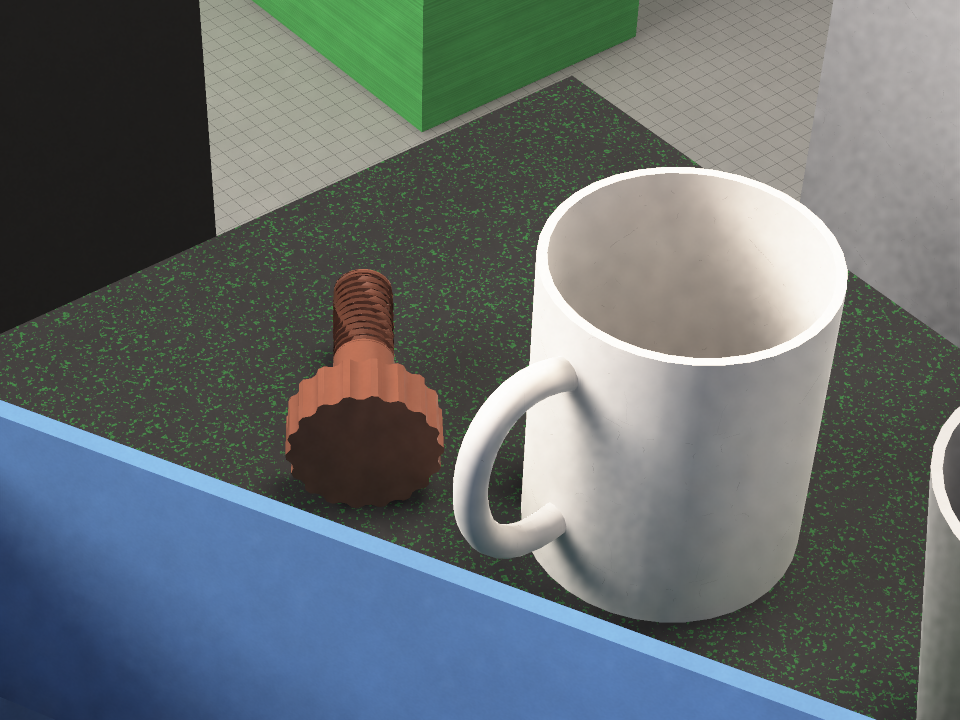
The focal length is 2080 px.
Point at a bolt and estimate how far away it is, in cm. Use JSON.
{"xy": [364, 408], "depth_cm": 61.8}
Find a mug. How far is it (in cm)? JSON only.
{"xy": [655, 433], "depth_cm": 56.5}
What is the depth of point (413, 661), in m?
0.49
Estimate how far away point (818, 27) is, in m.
2.27
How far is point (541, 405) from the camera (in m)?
0.59
